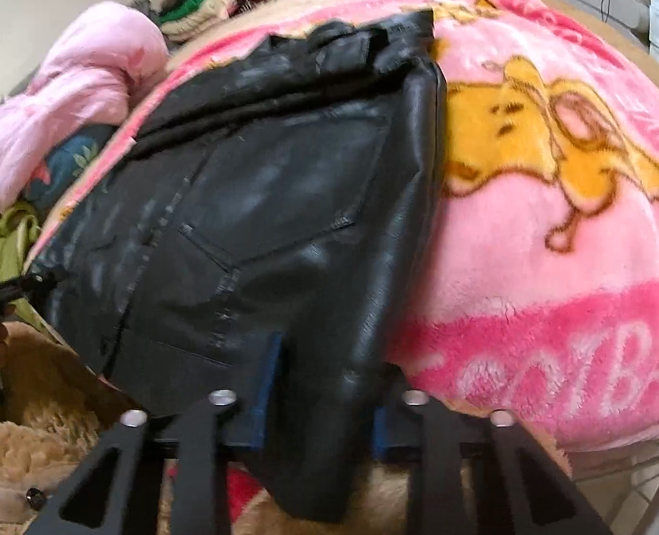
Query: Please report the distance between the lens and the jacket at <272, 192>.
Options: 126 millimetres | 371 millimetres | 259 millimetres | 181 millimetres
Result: 181 millimetres
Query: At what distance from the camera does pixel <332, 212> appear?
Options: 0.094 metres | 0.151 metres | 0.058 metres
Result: 0.151 metres
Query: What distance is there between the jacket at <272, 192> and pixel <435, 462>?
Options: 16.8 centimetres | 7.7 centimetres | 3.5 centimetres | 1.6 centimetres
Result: 16.8 centimetres
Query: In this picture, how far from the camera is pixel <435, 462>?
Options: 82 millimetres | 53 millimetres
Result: 53 millimetres
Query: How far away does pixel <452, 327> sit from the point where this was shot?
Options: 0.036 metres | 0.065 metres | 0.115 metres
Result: 0.115 metres
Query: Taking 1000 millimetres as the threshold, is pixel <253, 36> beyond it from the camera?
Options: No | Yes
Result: No
